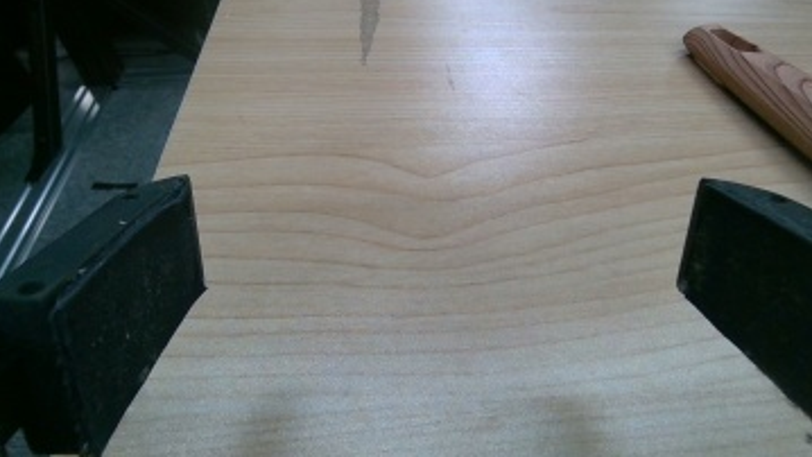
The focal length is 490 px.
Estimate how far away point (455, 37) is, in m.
0.22
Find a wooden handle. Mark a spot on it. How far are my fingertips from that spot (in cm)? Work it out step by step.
Where the fingertips would meet: at (433, 194), depth ≈ 11.2 cm
Wooden handle: at (792, 100), depth ≈ 16.6 cm
Forward = object depth − fingertip depth = 16.6 − 11.2 = 5.4 cm
Right of the fingertips ≈ 12.8 cm
Down from the fingertips ≈ -3.1 cm
Total distance = √(forward² + right² + down²) = √(5.4² + 12.8² + (-3.1)²) = 14.2 cm
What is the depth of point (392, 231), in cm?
14.7
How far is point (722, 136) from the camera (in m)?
0.17
